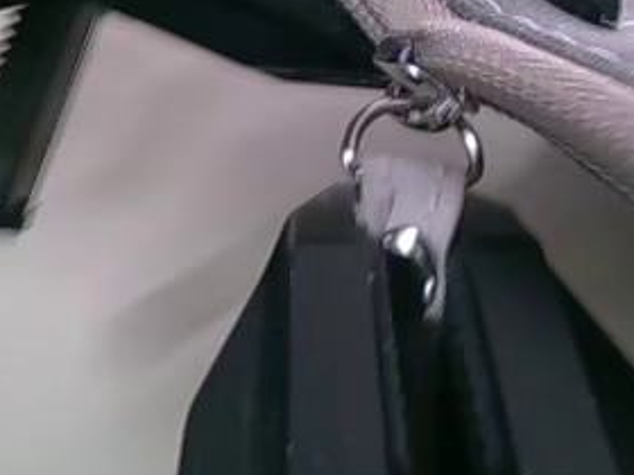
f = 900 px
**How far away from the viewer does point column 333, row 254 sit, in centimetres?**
About 7.3 cm.

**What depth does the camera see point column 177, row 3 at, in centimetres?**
Depth: 10.9 cm.

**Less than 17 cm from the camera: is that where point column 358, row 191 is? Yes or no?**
Yes

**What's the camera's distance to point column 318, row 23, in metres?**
Roughly 0.103 m from the viewpoint.

